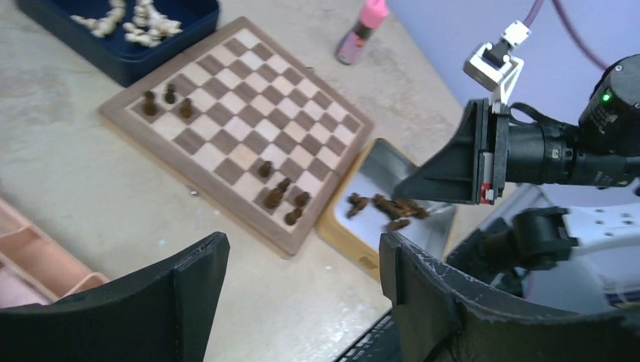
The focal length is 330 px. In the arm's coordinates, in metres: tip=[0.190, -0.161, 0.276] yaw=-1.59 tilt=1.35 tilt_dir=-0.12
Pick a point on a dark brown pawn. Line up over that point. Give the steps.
Dark brown pawn: pixel (149, 108)
Going straight down, the gripper lands at: (216, 310)
Error right in the image ≈ -0.118 m
Error up in the image ≈ 0.215 m
Image right, in the arm's axes = (cos(yaw), sin(yaw)) = (cos(-1.59), sin(-1.59)) = (-0.019, -1.000)
Image up, in the arm's axes = (-sin(yaw), cos(yaw)) = (1.000, -0.019)
Move = error right × image right + error up × image up = -0.118 × (-0.019, -1.000) + 0.215 × (1.000, -0.019) = (0.217, 0.114) m
Goal = tip + move = (0.190, -0.161) + (0.217, 0.114) = (0.407, -0.047) m
Distance to move = √(0.217² + 0.114²) = 0.245 m
Lined up before the move (within 0.02 m)? 0.245 ≥ 0.02, so no
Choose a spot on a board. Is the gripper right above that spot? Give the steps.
Board: pixel (272, 116)
Going straight down, the gripper lands at: (216, 310)
Error right in the image ≈ 0.032 m
Error up in the image ≈ 0.265 m
Image right, in the arm's axes = (cos(yaw), sin(yaw)) = (cos(-1.59), sin(-1.59)) = (-0.019, -1.000)
Image up, in the arm's axes = (-sin(yaw), cos(yaw)) = (1.000, -0.019)
Move = error right × image right + error up × image up = 0.032 × (-0.019, -1.000) + 0.265 × (1.000, -0.019) = (0.264, -0.037) m
Goal = tip + move = (0.190, -0.161) + (0.264, -0.037) = (0.454, -0.198) m
Distance to move = √(0.264² + (-0.037)²) = 0.267 m
Lined up (within 0.02 m)? 0.267 ≥ 0.02, so no
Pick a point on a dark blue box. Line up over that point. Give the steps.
Dark blue box: pixel (127, 60)
Going straight down, the gripper lands at: (216, 310)
Error right in the image ≈ -0.153 m
Error up in the image ≈ 0.260 m
Image right, in the arm's axes = (cos(yaw), sin(yaw)) = (cos(-1.59), sin(-1.59)) = (-0.019, -1.000)
Image up, in the arm's axes = (-sin(yaw), cos(yaw)) = (1.000, -0.019)
Move = error right × image right + error up × image up = -0.153 × (-0.019, -1.000) + 0.260 × (1.000, -0.019) = (0.263, 0.148) m
Goal = tip + move = (0.190, -0.161) + (0.263, 0.148) = (0.453, -0.013) m
Distance to move = √(0.263² + 0.148²) = 0.302 m
Lined up before the move (within 0.02 m)? 0.302 ≥ 0.02, so no
